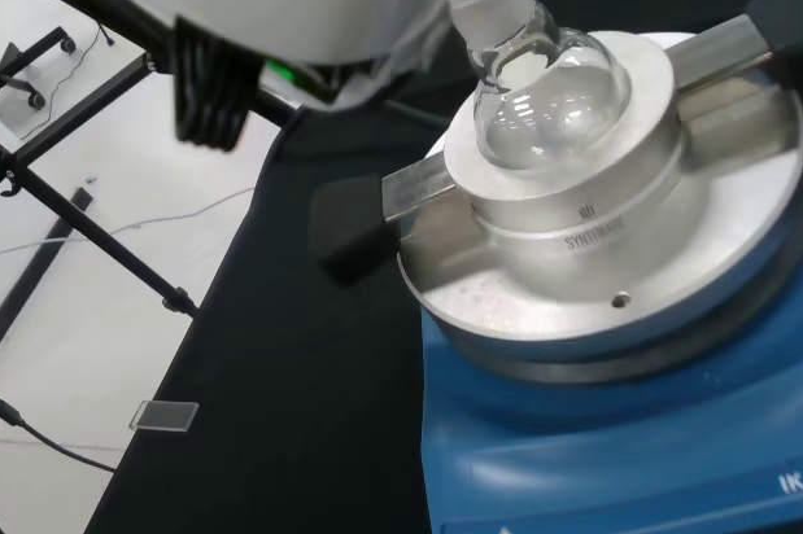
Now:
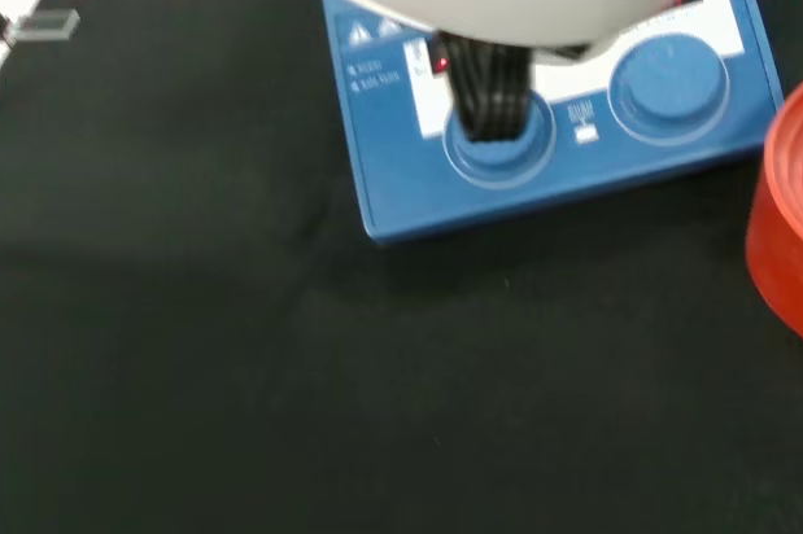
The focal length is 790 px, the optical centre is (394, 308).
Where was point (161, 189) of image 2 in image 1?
out of view
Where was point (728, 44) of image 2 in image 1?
out of view
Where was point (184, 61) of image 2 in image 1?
[294, 487]
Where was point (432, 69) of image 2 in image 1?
out of view
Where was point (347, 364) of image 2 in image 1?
out of view
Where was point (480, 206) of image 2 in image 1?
out of view
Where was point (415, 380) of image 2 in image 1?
out of view
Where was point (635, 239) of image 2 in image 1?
out of view
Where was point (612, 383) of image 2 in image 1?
out of view
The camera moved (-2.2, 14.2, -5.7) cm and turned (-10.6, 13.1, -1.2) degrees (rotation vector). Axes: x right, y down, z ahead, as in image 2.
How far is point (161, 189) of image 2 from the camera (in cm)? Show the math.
Same point in image 1: out of view, so can't triangulate
Estimated depth: about 37.5 cm
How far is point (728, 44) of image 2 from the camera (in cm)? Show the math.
Same point in image 1: out of view, so can't triangulate
Estimated depth: about 28.8 cm
